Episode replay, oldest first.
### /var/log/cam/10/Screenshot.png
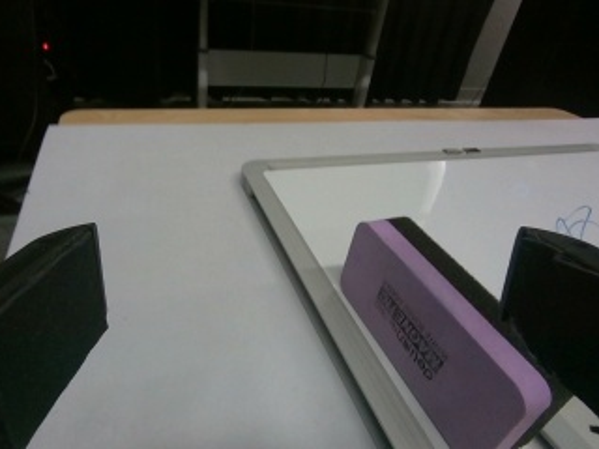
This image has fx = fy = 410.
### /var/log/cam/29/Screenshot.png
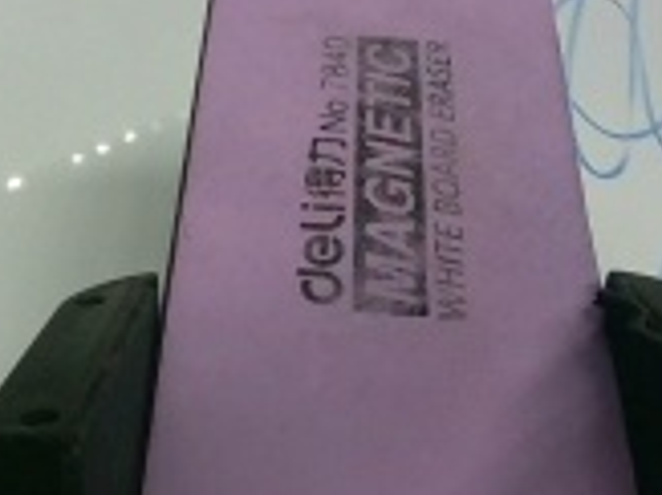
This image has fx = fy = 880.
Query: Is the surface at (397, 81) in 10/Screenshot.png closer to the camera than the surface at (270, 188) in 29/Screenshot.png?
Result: No
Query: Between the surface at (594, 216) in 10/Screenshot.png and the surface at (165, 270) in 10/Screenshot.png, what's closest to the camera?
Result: The surface at (165, 270) in 10/Screenshot.png
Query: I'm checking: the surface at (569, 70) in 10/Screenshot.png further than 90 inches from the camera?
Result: No
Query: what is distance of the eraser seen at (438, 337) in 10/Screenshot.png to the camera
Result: 6.8 inches
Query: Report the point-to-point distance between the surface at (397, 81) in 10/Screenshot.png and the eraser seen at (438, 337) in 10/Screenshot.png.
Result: 100.4 inches
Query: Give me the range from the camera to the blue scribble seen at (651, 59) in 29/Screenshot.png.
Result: 9.8 inches
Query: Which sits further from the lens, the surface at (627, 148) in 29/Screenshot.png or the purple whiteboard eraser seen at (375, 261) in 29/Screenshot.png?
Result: The surface at (627, 148) in 29/Screenshot.png
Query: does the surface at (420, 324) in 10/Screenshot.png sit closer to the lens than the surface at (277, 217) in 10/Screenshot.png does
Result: Yes
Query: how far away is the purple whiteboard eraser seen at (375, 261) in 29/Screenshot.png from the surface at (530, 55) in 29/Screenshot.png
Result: 1.7 inches
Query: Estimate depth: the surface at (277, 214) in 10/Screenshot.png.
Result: 11.6 inches
